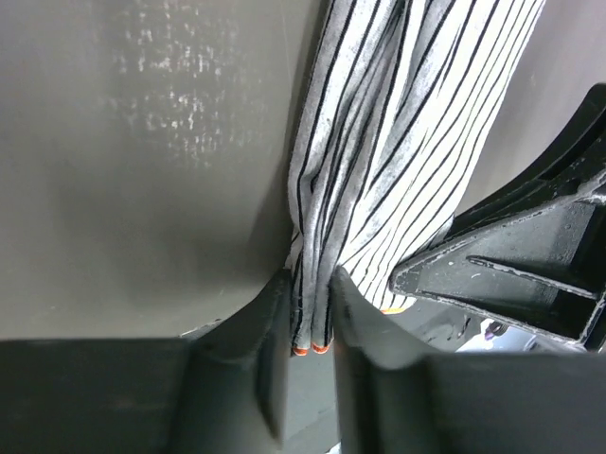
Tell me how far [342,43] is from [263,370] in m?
0.089

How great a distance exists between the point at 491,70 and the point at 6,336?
0.161 m

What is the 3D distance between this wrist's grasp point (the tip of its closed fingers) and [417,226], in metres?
0.047

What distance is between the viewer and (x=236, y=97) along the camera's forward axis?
101mm

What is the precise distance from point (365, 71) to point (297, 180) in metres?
0.039

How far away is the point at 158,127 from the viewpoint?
92mm

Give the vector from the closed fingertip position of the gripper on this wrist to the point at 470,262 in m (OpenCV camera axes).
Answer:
(0.069, -0.004, 0.011)

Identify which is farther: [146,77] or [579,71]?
[579,71]

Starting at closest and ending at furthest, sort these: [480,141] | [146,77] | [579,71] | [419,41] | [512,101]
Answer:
[146,77], [419,41], [480,141], [512,101], [579,71]

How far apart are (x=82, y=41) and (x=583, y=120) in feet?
0.589

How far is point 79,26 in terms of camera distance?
0.239 feet

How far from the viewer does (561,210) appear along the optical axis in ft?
0.471

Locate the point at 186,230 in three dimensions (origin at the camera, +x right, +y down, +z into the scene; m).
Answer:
(-0.037, 0.001, 0.111)

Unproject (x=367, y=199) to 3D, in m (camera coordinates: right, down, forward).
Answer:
(0.020, -0.010, 0.124)

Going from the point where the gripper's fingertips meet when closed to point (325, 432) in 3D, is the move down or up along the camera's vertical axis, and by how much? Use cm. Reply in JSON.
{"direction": "down", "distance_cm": 11.5}

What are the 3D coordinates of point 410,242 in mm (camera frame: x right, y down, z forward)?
(43, 6, 155)

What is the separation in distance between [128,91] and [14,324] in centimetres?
6.5

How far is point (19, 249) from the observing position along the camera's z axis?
3.32 inches

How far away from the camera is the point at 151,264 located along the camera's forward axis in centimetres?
10.9

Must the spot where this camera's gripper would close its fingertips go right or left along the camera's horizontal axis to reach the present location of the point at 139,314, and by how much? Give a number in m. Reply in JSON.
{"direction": "left", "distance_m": 0.053}

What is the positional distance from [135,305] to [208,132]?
0.185 ft

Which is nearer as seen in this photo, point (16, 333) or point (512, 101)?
point (16, 333)

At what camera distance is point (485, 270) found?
160 mm

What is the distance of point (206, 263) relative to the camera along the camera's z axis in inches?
4.79

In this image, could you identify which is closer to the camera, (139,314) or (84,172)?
(84,172)

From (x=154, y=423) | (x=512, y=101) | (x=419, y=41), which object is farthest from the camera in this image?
(x=512, y=101)

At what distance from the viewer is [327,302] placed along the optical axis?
0.433ft
